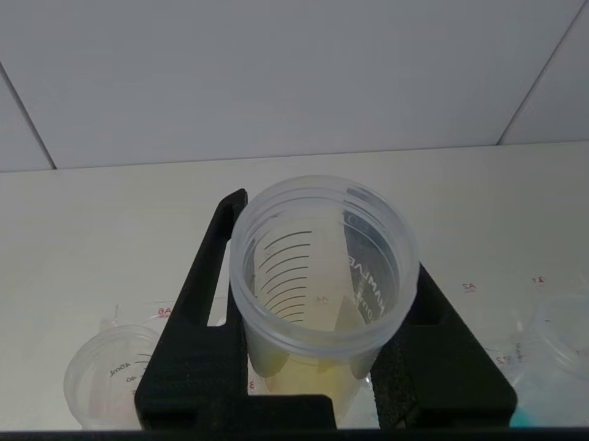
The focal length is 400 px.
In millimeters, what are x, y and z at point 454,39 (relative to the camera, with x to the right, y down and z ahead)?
(114, -130, 289)

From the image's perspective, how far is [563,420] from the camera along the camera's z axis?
239 mm

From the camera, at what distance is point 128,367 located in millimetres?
236

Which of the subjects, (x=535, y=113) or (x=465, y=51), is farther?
(x=535, y=113)

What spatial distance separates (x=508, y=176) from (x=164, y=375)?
1.220 ft

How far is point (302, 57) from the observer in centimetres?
28.0

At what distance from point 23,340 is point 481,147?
0.404m

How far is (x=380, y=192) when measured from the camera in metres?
0.340

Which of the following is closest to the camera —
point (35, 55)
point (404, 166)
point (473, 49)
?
point (35, 55)

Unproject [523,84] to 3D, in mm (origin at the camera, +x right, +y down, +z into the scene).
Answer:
(185, -111, 332)

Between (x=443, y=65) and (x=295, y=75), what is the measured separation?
0.113 m

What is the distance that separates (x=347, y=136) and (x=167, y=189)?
161mm

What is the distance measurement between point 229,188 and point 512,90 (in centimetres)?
24.8

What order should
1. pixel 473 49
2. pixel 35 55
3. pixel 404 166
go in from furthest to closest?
pixel 404 166 → pixel 473 49 → pixel 35 55

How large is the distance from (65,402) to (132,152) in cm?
19.4

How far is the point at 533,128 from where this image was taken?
37.8 centimetres

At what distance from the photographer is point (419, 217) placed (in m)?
0.326

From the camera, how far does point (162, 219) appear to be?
1.002ft

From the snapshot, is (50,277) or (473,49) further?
(473,49)

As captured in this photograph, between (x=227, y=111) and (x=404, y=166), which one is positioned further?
(x=404, y=166)

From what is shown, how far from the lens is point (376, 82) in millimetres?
308

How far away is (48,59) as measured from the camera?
249 millimetres

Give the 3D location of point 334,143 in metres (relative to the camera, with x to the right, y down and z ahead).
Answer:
(0.035, -0.068, 0.352)
